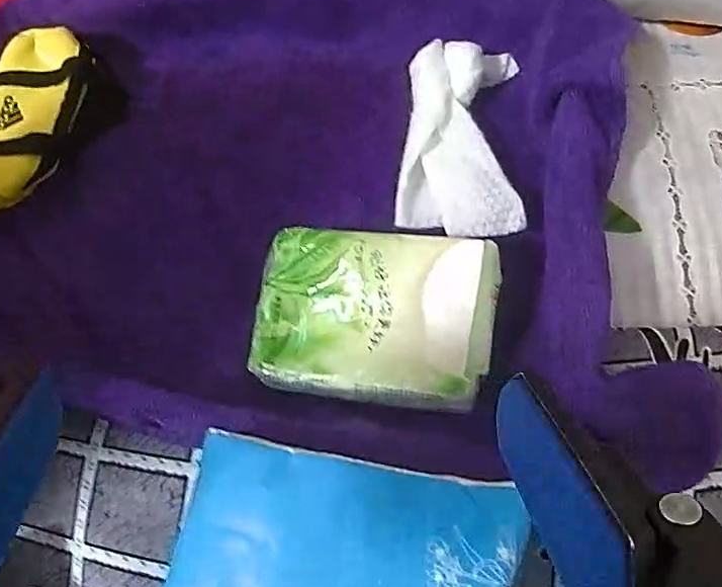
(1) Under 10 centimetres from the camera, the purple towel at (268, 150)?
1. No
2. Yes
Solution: 1.
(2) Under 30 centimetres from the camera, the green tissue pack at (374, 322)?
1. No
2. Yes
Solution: 2.
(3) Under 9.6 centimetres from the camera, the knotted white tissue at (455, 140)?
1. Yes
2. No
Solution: 2.
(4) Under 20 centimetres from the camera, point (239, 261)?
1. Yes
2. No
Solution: 2.
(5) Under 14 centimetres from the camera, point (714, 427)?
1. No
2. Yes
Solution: 1.
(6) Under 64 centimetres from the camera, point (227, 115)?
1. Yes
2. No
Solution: 1.
